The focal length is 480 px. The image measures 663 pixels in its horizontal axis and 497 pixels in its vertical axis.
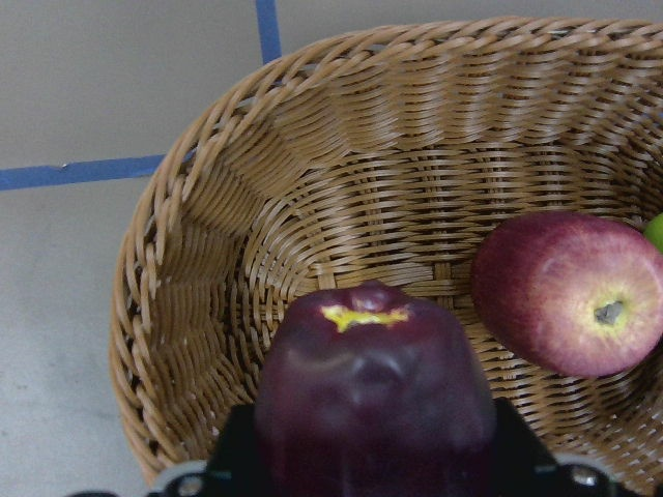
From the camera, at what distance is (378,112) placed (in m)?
0.218

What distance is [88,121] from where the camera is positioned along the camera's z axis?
0.750 feet

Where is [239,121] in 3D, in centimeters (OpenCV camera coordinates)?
(-3.5, -4.8, 17.9)

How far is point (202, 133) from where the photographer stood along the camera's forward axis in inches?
6.98

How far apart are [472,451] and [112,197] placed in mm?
194

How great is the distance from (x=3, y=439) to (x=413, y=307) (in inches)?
8.42

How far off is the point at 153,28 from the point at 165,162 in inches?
3.71

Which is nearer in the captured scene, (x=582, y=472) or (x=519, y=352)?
(x=582, y=472)

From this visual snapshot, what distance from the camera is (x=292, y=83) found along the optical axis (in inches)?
7.17

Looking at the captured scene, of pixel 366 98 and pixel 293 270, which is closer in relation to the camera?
pixel 366 98

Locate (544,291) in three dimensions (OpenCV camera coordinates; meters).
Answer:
(0.086, 0.017, 0.195)

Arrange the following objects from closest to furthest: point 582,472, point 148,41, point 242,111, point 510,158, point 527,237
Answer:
point 582,472 → point 242,111 → point 527,237 → point 148,41 → point 510,158

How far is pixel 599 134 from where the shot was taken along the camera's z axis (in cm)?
25.9

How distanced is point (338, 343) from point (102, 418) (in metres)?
0.153

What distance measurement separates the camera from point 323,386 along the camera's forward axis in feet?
0.500

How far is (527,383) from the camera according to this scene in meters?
0.263

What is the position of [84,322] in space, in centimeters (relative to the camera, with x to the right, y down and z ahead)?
(-12.3, 3.6, 23.7)

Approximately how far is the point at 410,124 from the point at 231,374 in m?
0.149

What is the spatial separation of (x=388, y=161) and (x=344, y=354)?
0.394 ft

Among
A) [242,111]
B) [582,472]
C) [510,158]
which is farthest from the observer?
[510,158]

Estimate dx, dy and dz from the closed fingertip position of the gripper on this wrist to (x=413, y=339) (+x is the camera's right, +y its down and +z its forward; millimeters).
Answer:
(16, -27, 5)

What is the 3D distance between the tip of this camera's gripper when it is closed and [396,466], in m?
0.017

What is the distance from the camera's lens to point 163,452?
7.09 inches

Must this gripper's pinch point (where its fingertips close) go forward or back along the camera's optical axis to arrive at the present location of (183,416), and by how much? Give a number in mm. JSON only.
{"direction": "forward", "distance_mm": 34}

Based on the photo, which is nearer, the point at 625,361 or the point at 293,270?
the point at 625,361

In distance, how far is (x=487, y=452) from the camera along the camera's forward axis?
0.140 meters

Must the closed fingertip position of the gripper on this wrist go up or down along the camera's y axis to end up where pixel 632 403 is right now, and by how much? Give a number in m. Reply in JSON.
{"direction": "down", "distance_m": 0.030}
